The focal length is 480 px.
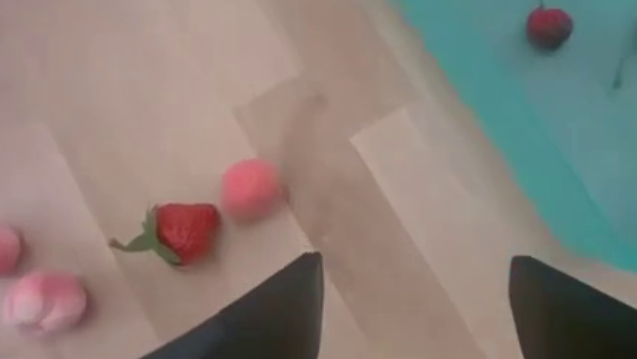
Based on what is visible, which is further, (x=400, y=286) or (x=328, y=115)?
(x=328, y=115)

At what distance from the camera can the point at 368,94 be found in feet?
0.89

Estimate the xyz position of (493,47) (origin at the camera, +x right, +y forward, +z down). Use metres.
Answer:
(0.101, 0.269, -0.076)

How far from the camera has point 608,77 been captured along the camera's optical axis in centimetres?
25.6

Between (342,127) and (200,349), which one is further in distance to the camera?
(342,127)

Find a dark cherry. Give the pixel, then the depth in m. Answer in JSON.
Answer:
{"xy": [547, 28], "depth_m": 0.255}

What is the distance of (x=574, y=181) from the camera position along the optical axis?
24.6 centimetres

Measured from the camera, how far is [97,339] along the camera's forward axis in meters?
0.26

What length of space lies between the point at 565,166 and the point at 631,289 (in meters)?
0.07

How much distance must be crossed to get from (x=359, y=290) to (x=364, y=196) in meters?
0.05

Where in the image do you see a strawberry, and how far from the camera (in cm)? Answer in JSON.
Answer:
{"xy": [183, 228], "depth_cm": 24.2}

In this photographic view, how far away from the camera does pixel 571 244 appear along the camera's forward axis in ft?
0.78

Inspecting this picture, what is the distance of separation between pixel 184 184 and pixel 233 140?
35mm

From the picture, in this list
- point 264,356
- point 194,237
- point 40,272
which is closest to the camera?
point 264,356

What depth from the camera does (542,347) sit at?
3.37 inches

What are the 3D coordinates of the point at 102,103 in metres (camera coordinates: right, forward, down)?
(-0.120, 0.288, -0.042)

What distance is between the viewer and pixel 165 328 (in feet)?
0.83

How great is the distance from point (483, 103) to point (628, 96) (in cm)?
8.3

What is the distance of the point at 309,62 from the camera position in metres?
0.28
